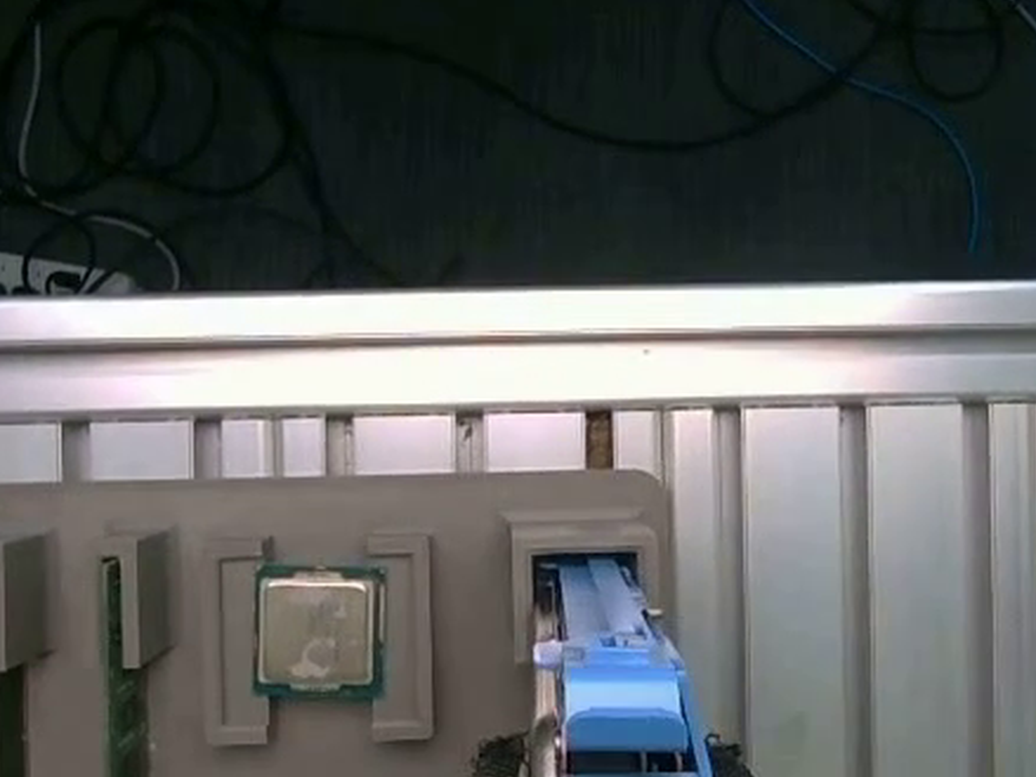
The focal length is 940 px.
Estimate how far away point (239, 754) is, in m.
0.274
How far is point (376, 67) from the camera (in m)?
1.094
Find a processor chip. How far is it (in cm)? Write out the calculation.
Location: (319, 615)
Edge pixels: (317, 695), (320, 567)
Span in the image = √((320 - 317)² + (695 - 567)²) = 128 px
Real span ≈ 3.6 cm
Depth = focal length · real span / span in the image = 940 · 3.6 / 128 = 26.4 cm
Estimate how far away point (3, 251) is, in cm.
108.3
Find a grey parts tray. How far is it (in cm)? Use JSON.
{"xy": [246, 775], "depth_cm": 27.4}
